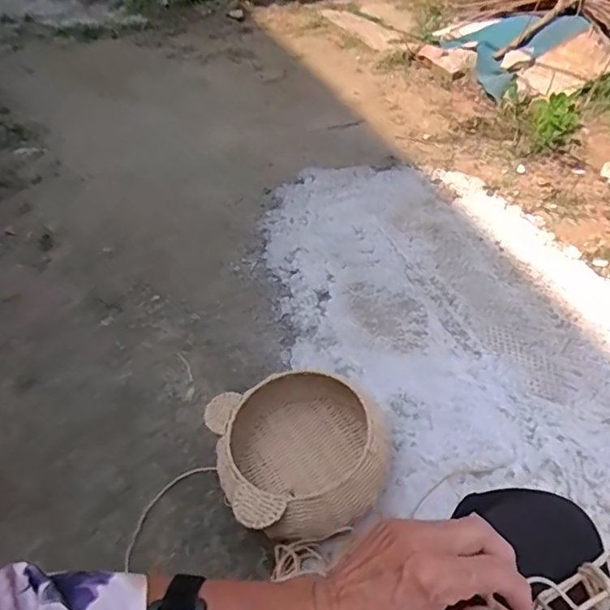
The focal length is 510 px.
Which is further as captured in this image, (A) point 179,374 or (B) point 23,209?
(B) point 23,209

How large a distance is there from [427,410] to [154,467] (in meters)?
0.559

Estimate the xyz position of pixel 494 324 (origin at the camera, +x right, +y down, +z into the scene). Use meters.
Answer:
(0.461, 0.046, 1.239)

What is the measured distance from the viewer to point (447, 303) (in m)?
1.293

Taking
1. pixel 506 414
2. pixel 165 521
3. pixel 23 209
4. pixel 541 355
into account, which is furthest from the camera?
pixel 23 209

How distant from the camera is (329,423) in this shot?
100.9cm

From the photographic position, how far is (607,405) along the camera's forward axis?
41.88 inches

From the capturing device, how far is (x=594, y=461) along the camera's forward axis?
3.199 feet

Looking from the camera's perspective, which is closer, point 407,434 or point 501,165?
point 407,434

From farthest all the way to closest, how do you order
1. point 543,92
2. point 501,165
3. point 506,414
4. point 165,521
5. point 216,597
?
1. point 543,92
2. point 501,165
3. point 506,414
4. point 165,521
5. point 216,597

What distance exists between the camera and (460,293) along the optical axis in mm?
1322

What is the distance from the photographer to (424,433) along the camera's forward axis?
1014 mm

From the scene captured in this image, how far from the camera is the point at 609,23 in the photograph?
7.409 ft

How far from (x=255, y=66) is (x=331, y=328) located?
6.011ft

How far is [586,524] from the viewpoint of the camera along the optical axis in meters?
0.446

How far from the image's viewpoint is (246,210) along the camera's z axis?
1.707 m

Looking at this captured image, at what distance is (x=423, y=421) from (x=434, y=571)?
2.490 feet

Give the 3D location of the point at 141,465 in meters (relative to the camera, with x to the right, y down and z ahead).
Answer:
(-0.318, 0.311, 0.989)

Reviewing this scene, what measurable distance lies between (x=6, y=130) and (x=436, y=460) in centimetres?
186.4

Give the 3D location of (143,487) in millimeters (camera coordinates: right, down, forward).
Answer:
(-309, 347, 970)

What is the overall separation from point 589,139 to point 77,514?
2.076 metres

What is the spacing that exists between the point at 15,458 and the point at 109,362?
0.269 metres
